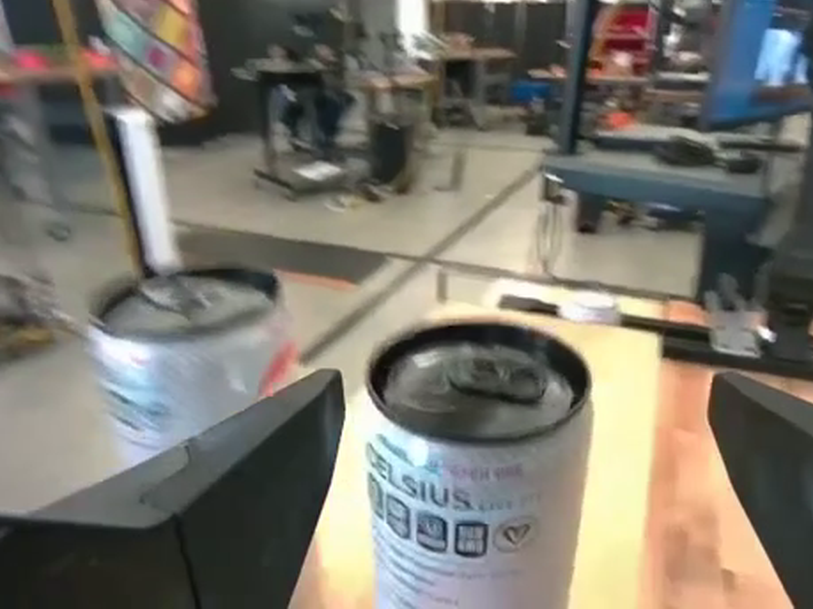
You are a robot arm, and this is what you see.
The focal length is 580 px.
Does the hand's line of travel pass the canned beverage near (193,351) at a distance of 4.7 centimetres or less?
[1] Yes
[2] No
Answer: 2
How far forward is the canned beverage near (193,351), measured from the fingertips along where the gripper points?
[1] 2.1 centimetres
[2] 1.0 centimetres
[3] 9.4 centimetres
[4] 4.4 centimetres
Answer: 4
